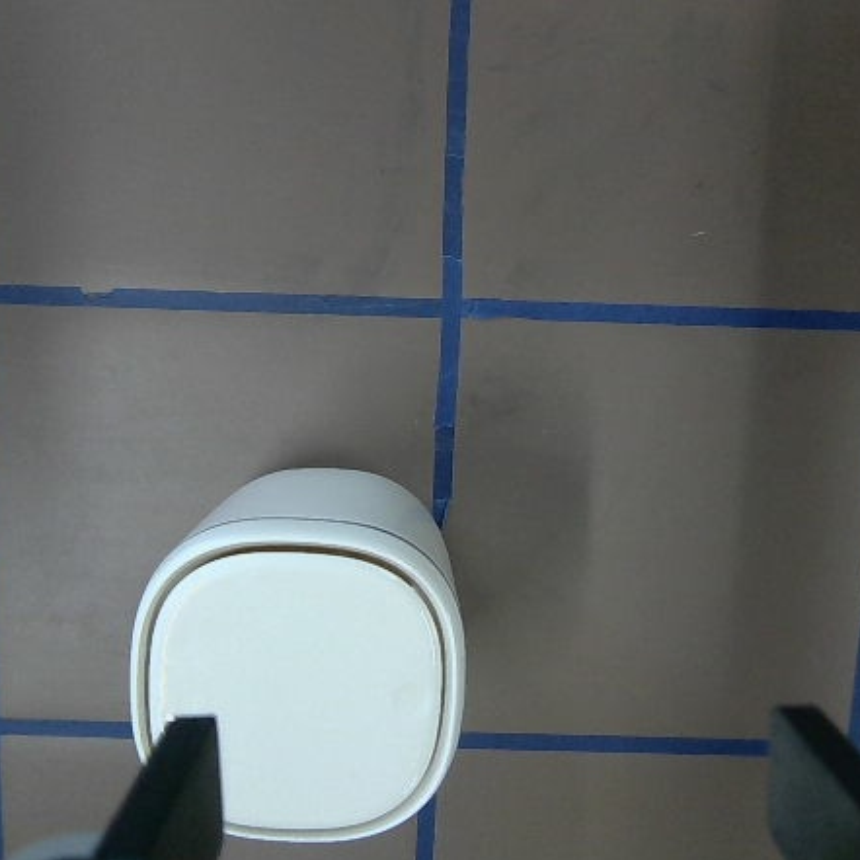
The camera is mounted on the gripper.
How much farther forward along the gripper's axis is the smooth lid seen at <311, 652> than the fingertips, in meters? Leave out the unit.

0.182

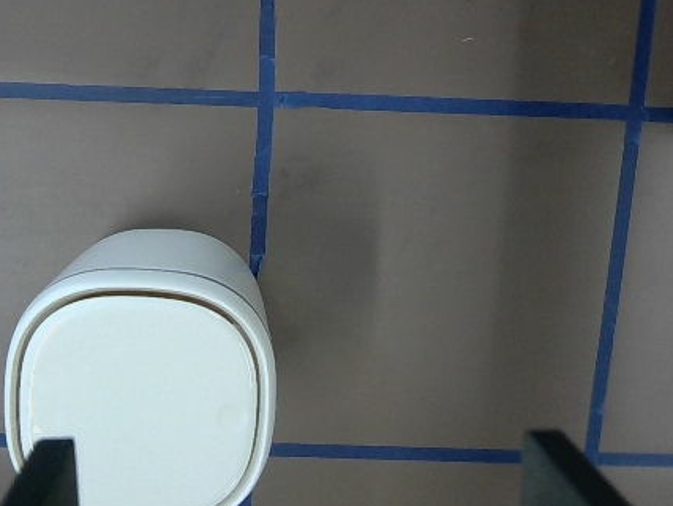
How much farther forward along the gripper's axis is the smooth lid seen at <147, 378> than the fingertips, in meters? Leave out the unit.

0.182

